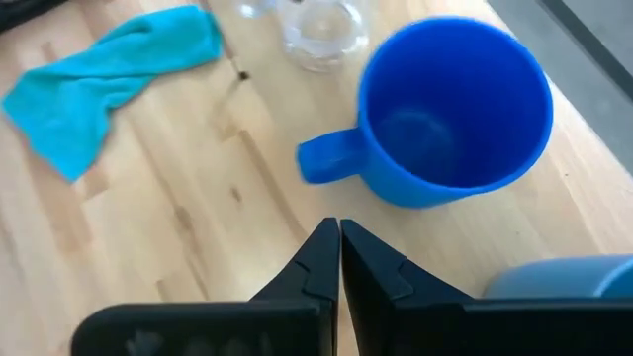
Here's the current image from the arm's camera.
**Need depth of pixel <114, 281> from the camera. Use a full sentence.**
The camera's distance to pixel <114, 281> comes out to 36.5 cm.

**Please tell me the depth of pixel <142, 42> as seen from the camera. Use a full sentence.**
The camera sees pixel <142, 42> at a depth of 39.3 cm.

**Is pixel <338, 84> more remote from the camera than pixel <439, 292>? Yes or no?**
Yes

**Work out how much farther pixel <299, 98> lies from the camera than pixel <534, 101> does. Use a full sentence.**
Behind pixel <534, 101>, at a greater camera distance, sits pixel <299, 98>, by 9.9 cm.

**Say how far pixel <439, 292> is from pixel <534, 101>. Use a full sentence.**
As the crow flies, pixel <439, 292> to pixel <534, 101> is 12.8 cm.

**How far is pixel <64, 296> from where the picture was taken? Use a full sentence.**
The camera is separated from pixel <64, 296> by 36.3 cm.

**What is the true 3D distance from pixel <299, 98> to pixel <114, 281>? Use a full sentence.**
Pixel <299, 98> and pixel <114, 281> sit about 30.5 cm from each other.

